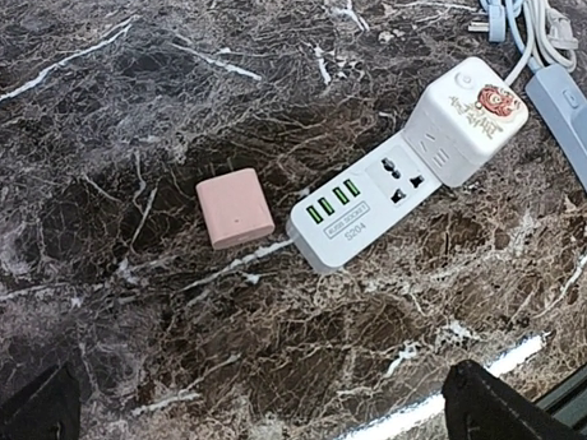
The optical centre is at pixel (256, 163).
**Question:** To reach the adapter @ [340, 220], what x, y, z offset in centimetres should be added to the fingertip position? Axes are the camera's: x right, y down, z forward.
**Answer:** (5.0, -1.8, 18.1)

